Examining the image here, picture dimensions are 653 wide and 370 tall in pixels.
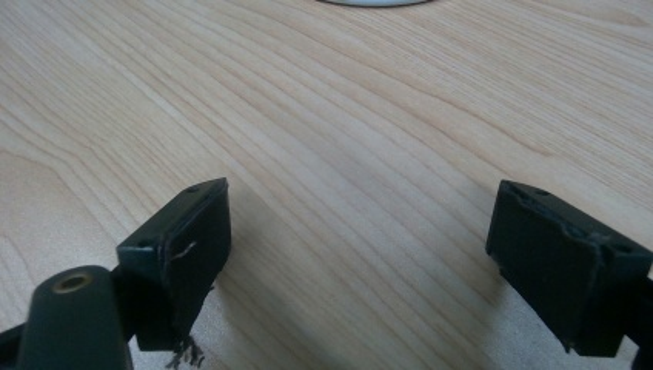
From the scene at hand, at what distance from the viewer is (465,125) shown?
0.414ft

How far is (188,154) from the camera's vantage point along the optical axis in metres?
0.120

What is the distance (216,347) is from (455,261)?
7.4 cm

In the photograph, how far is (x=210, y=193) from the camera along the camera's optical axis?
0.261 ft

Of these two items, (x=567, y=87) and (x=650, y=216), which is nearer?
(x=650, y=216)

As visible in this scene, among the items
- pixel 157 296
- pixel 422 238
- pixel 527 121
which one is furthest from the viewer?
pixel 527 121

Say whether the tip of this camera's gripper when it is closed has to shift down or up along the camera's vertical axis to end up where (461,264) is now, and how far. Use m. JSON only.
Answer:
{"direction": "down", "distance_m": 0.018}

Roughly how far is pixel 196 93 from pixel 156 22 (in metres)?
0.050

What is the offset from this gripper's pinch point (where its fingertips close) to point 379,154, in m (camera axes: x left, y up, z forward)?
(-0.010, 0.017, 0.008)

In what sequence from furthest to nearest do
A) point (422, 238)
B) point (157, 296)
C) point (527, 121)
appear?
point (527, 121)
point (422, 238)
point (157, 296)

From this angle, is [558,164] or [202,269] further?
[558,164]

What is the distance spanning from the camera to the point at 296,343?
0.092 m

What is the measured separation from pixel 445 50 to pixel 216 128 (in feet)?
0.335

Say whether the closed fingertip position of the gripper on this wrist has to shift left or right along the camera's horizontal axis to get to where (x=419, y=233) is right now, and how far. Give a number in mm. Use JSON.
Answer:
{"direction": "right", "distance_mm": 21}

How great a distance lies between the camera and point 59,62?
141mm

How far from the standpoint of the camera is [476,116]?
0.128 m

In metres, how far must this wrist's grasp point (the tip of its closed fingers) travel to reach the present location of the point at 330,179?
0.011

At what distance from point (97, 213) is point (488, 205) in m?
0.129

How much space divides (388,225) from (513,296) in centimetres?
4.1

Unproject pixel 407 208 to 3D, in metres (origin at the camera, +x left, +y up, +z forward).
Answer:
(-0.027, -0.008, 0.110)

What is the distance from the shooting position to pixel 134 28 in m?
0.151

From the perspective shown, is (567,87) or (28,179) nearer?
(28,179)

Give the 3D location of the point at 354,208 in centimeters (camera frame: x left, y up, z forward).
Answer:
(-1.0, -0.8, 11.0)

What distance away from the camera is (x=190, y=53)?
0.143 m

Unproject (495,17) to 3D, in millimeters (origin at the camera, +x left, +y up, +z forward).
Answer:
(-79, 78, 155)

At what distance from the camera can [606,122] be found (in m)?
0.127
